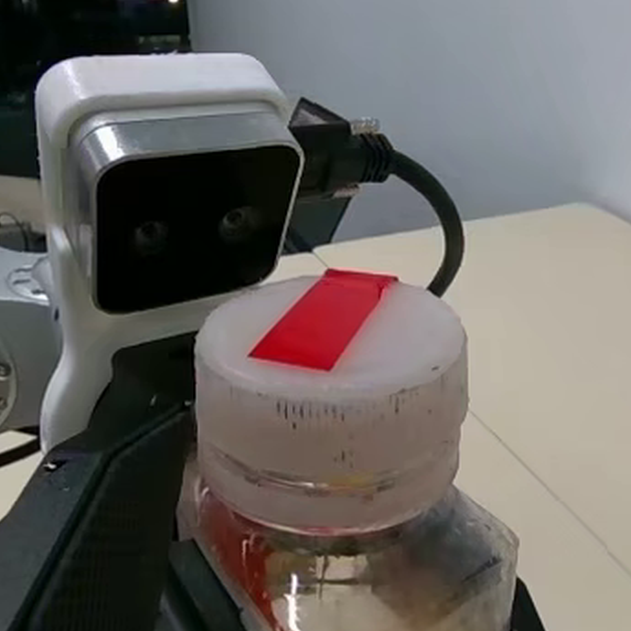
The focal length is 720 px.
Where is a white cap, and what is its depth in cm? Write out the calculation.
Pixel: (370, 427)
Edges: (196, 404), (467, 404)
Apparent size = 467 - 196 = 271 px
Actual size ≈ 3.7 cm
Distance from the camera = focal length × actual size / apparent size = 720 × 3.7 / 271 = 9.8 cm
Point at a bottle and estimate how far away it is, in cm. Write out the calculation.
Pixel: (366, 573)
Edges: (220, 575), (482, 510)
Apparent size = √((482 - 220)² + (575 - 510)²) = 270 px
Actual size ≈ 4.0 cm
Distance from the camera = focal length × actual size / apparent size = 720 × 4.0 / 270 = 10.7 cm
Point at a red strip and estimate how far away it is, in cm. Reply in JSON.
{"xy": [322, 322], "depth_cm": 10.6}
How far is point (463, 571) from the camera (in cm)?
10.0
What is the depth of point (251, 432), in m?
0.092
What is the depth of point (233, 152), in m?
0.133
